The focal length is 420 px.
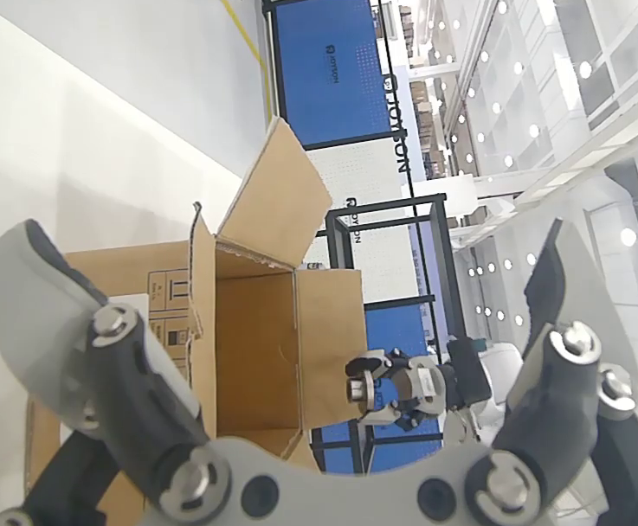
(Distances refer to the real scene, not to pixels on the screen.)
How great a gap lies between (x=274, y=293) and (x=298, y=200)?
0.646 feet

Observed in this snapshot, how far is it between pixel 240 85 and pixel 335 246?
6.579 ft

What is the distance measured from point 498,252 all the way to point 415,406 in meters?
6.491

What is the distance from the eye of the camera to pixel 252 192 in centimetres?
37.5

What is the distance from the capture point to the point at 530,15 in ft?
15.879

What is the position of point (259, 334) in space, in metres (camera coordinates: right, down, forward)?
(-0.088, 0.104, 0.642)

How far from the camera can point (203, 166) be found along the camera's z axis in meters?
0.716

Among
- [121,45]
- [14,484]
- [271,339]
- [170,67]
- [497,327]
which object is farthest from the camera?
[497,327]

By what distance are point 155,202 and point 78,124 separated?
154 millimetres

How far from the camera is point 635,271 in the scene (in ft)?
16.238

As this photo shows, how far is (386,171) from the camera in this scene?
3338 millimetres

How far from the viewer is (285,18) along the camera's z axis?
11.720 feet

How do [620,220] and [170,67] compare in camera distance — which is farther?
[620,220]

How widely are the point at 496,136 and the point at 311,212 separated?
20.459 ft

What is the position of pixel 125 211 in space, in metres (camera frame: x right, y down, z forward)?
(-0.230, -0.061, 0.504)

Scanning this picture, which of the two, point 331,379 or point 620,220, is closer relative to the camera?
point 331,379

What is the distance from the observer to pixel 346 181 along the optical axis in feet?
11.159

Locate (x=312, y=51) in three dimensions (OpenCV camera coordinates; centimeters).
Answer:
(-6.4, -188.0, 349.9)

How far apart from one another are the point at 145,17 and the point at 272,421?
5.867 ft

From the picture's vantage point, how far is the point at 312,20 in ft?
11.549

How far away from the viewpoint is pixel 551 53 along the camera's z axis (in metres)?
4.839

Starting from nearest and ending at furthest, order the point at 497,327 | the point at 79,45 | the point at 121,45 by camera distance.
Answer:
the point at 79,45
the point at 121,45
the point at 497,327

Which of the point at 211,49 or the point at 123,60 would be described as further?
the point at 211,49
